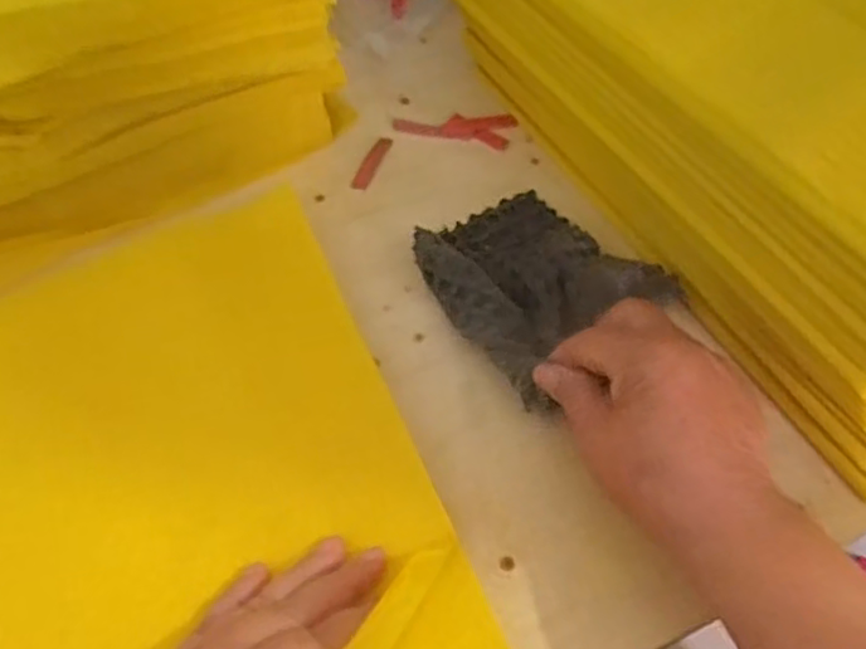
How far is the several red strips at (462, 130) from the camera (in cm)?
52.5
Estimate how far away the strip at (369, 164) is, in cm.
51.3
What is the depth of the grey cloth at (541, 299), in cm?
43.2
